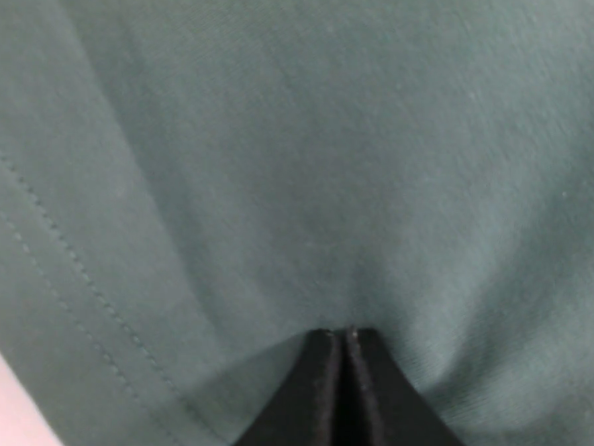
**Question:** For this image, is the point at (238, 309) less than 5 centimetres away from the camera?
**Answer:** nope

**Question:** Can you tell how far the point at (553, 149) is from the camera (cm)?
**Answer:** 9.3 centimetres

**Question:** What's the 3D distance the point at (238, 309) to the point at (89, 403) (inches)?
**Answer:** 1.3 inches

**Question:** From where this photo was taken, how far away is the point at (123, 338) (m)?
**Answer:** 0.112 metres

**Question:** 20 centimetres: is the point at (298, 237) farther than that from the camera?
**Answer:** nope

